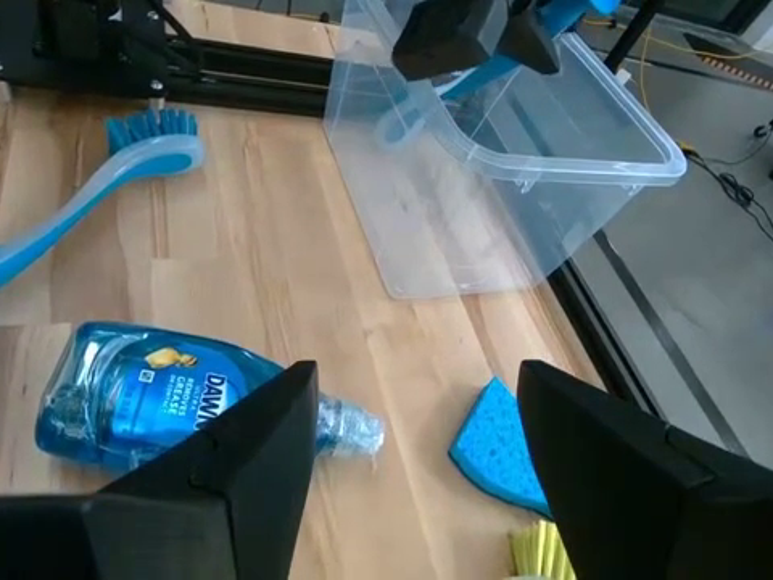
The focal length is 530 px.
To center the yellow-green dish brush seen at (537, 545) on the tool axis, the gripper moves 76 millimetres right and 172 millimetres down.
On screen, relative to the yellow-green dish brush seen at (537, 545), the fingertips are higher.
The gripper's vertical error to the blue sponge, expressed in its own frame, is 149 millimetres down.
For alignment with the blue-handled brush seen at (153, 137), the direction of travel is left.
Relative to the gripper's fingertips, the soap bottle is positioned 121 millimetres left, 72 millimetres down and 123 millimetres forward.
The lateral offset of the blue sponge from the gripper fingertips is 57 millimetres right.
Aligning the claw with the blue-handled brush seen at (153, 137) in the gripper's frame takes 171 millimetres left and 28 millimetres up.
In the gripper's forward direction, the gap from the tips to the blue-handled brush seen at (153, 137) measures 291 millimetres.
